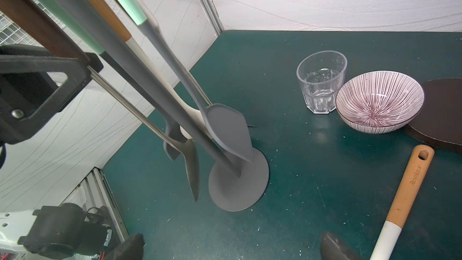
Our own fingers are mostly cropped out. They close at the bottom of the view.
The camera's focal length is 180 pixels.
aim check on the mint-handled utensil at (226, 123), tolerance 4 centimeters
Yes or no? Yes.
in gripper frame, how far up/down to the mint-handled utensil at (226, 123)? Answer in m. Move the gripper 0.020 meters down.
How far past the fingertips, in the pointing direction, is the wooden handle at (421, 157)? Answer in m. Roughly 0.176 meters.
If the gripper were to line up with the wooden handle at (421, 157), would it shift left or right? Confirmed: right.
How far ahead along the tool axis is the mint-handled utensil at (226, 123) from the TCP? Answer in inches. 8.3 inches or so.
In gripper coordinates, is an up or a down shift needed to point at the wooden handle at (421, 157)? It's down in the gripper's frame.
